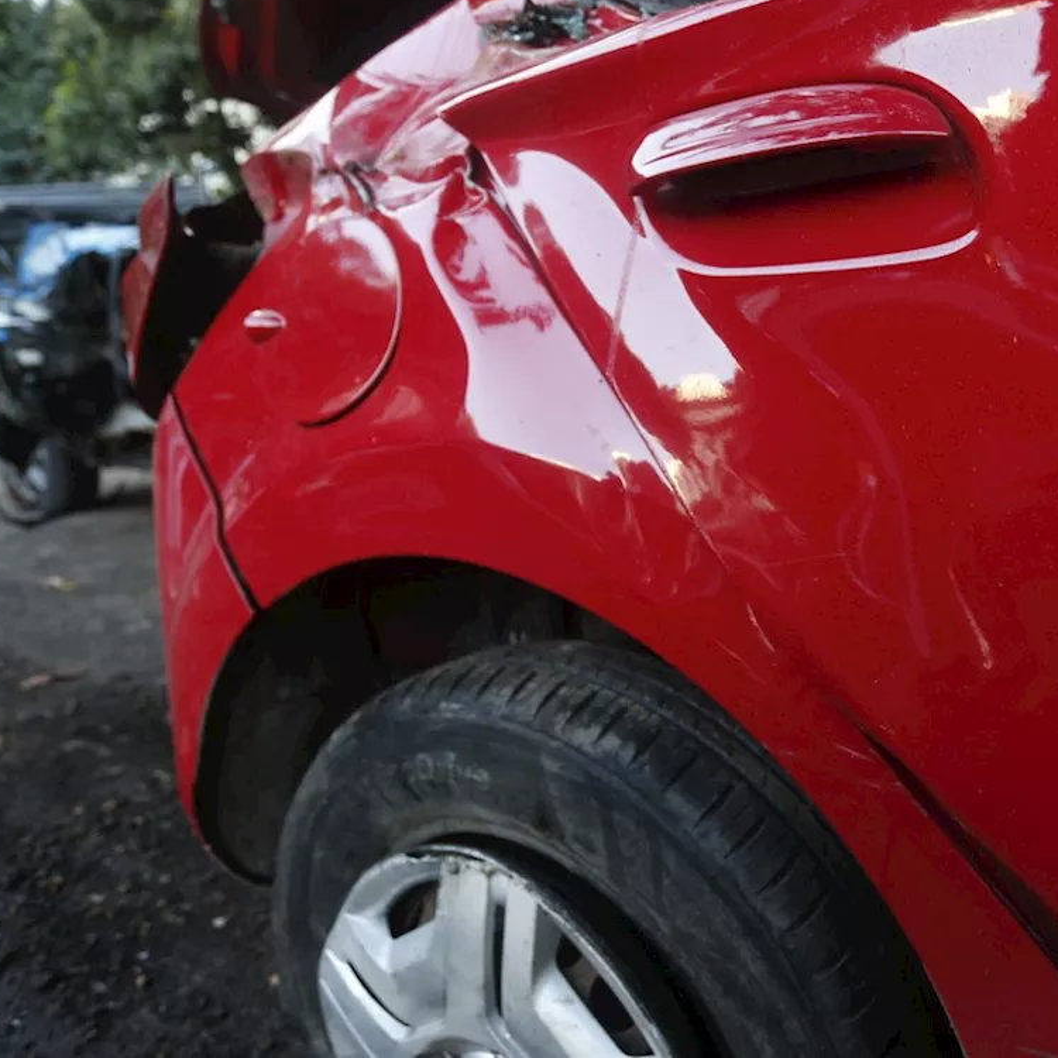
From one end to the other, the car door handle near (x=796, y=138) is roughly twenty centimetres.
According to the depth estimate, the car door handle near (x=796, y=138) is seventy-nine centimetres from the camera.
